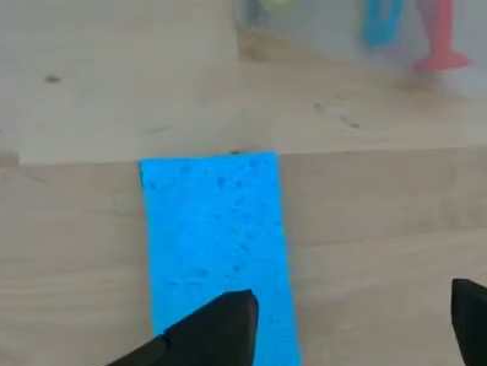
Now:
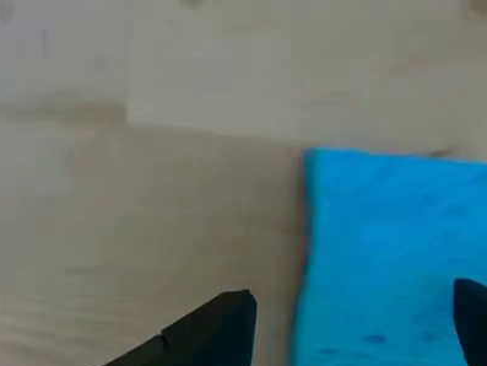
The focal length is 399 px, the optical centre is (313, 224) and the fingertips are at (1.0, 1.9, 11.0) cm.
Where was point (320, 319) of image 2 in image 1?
[161, 266]
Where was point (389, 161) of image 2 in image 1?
[189, 161]
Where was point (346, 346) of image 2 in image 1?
[182, 280]
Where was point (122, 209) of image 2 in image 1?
[26, 220]
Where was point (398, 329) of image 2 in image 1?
[215, 265]
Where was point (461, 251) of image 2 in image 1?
[248, 211]
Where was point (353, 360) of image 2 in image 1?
[188, 287]
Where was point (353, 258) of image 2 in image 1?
[177, 225]
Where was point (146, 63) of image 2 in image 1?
[28, 123]
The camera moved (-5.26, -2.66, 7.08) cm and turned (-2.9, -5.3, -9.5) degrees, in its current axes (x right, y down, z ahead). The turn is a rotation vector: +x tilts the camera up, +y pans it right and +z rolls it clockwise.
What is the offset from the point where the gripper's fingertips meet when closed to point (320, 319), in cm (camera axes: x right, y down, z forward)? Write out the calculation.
In image 1: (161, 266)
Lens distortion: small
Without the rotation = (161, 266) rotated by (2.9, 5.3, 9.5) degrees = (199, 223)
Parallax in x = 199 - 320 = -121 px
Pixels from centre = 199 - 313 = -114 px
Depth = (focal length * move right - pixels from centre * move ahead) / parallax = (399 * (-5.26) - (-114) * 7.08) / (-121) = (-2098.74 - (-807.12)) / (-121) = -1291.62 / (-121) = 10.7 cm
Right of the camera = (x - centre x) * depth / focal length = (320 - 313) * 10.7 / 399 = 0.2 cm
Down from the camera = (y - centre y) * depth / focal length = (319 - 224) * 10.7 / 399 = 2.5 cm
From the fingertips = (right, down, depth) - fingertips = (0.2, 2.5, 10.7) - (1.0, 1.9, 11.0) = (-0.8, 0.6, -0.3) cm
Is that point where the fingertips would close? yes
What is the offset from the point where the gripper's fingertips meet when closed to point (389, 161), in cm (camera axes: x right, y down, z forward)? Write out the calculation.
In image 1: (189, 161)
Lens distortion: small
Without the rotation = (189, 161) rotated by (2.9, 5.3, 9.5) degrees = (241, 125)
Parallax in x = 241 - 389 = -148 px
Pixels from centre = 241 - 313 = -72 px
Depth = (focal length * move right - pixels from centre * move ahead) / parallax = (399 * (-5.26) - (-72) * 7.08) / (-148) = (-2098.74 - (-509.76)) / (-148) = -1588.98 / (-148) = 10.7 cm
Right of the camera = (x - centre x) * depth / focal length = (389 - 313) * 10.7 / 399 = 2.0 cm
Down from the camera = (y - centre y) * depth / focal length = (161 - 224) * 10.7 / 399 = -1.7 cm
From the fingertips = (right, down, depth) - fingertips = (2.0, -1.7, 10.7) - (1.0, 1.9, 11.0) = (1.0, -3.6, -0.3) cm
Is that point where the fingertips would close? no
